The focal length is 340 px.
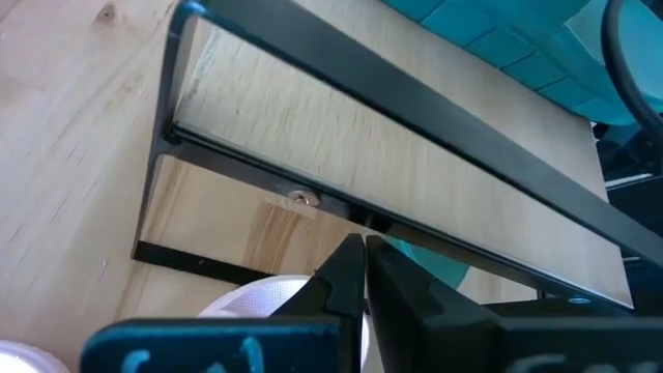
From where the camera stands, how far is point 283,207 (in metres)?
0.237

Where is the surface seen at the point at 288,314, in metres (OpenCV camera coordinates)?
(-0.008, 0.021, 0.057)

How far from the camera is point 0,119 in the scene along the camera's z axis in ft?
0.557

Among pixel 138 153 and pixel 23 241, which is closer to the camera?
pixel 23 241

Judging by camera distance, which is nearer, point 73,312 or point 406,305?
point 406,305

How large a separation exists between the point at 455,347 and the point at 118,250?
0.188 meters

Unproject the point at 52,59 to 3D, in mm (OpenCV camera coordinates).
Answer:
(-161, -74, 190)

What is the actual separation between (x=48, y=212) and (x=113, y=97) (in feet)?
0.247

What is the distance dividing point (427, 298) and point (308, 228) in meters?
0.180

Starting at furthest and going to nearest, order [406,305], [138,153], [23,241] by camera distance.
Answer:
[138,153] > [23,241] > [406,305]

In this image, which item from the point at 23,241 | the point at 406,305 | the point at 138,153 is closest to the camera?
the point at 406,305

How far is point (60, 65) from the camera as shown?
19.0 centimetres

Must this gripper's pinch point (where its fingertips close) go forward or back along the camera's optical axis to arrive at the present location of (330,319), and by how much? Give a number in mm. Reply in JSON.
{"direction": "back", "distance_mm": 74}

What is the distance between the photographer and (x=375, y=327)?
8.9cm

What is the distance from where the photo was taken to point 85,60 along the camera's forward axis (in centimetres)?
19.8

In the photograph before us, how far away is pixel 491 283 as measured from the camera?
32.0cm

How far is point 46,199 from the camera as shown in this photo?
169mm

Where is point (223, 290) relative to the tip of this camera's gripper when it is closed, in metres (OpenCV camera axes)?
(-0.076, 0.041, 0.090)

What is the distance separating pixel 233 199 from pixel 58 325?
0.107 meters

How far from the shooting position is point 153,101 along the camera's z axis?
21.2 cm

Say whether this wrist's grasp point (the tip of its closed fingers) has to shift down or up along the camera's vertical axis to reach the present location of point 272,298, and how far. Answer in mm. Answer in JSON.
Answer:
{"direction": "down", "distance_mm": 45}

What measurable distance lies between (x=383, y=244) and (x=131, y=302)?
0.150 metres

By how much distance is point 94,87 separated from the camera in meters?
0.196

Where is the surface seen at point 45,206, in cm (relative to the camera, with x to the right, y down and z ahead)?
(-14.7, 0.9, 16.8)

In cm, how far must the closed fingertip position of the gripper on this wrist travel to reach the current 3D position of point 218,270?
12.5

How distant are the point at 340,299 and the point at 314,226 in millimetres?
181
